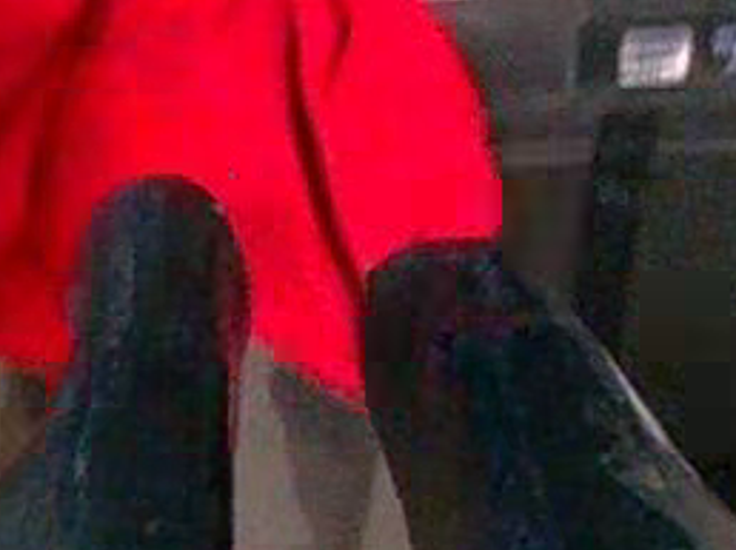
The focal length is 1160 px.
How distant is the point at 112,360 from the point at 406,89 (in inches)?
9.29

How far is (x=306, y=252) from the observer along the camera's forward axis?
0.305m

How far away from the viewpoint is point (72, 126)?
30.7cm

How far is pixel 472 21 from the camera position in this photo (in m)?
0.304

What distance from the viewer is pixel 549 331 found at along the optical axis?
0.267 feet

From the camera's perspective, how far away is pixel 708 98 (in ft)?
1.031

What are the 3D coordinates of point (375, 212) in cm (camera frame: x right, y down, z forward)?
(0.1, -1.7, 30.0)

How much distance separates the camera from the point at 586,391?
76 mm

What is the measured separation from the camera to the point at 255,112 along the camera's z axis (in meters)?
0.298

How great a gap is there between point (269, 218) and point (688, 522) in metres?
0.242

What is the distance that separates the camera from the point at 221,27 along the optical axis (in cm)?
30.1

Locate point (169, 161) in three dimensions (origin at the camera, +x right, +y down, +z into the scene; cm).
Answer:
(-5.2, -3.0, 30.0)

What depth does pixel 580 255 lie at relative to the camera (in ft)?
1.140

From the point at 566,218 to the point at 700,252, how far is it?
41 millimetres

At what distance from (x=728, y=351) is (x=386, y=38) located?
0.506ft

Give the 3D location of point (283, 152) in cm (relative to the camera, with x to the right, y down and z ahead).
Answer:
(-2.2, -3.2, 29.9)
